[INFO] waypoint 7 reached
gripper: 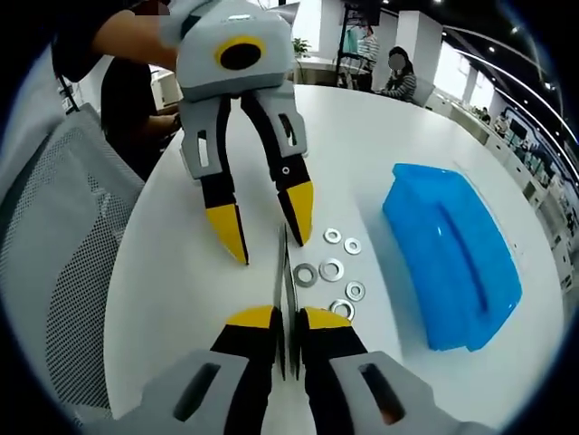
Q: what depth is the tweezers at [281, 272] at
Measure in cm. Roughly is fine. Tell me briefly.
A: Close to 14 cm.
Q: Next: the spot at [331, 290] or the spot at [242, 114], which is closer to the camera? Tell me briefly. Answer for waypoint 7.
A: That's the spot at [331, 290].
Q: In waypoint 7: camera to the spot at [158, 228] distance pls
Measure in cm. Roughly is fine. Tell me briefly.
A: Looks like 16 cm.
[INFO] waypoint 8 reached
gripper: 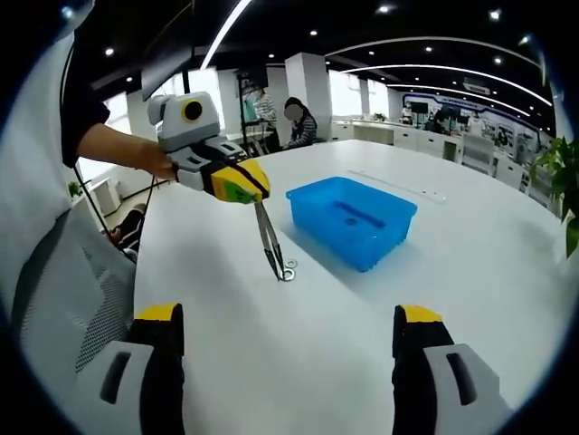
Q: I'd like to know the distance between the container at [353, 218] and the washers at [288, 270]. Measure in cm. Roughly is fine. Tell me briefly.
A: I'd say 15 cm.
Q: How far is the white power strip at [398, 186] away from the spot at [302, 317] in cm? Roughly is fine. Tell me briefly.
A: About 40 cm.
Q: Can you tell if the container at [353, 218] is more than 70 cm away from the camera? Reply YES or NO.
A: NO
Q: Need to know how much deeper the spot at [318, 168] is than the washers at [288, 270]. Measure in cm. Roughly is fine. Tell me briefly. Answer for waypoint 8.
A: My estimate is 35 cm.
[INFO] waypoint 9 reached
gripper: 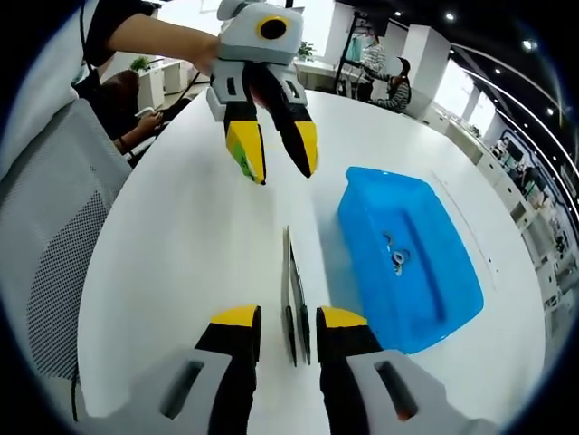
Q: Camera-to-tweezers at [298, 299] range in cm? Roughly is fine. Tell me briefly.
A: I'd say 14 cm.
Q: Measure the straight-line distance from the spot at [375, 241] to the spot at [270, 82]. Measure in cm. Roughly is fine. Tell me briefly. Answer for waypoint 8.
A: Approximately 516 cm.
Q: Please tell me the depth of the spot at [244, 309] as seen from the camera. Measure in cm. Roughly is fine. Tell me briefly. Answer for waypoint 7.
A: 12 cm from the camera.
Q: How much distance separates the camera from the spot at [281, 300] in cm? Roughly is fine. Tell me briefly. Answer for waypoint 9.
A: About 14 cm.
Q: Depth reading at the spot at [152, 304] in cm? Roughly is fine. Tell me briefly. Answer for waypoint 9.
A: It's about 11 cm away.
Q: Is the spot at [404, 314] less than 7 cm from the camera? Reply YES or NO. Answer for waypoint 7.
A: NO
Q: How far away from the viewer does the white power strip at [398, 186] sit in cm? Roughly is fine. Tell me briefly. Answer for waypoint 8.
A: Approximately 41 cm.
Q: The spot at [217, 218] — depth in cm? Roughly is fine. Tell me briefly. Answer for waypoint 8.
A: It's 36 cm away.
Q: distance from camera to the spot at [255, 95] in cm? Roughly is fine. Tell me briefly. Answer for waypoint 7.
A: I'd say 12 cm.
